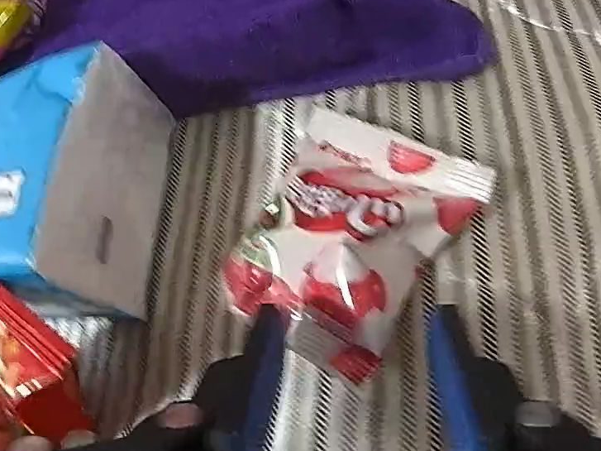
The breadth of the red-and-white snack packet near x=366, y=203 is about 1.9 inches.
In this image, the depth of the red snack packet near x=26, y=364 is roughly 4.3 inches.
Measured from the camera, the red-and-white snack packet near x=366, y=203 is 5.8 inches away.
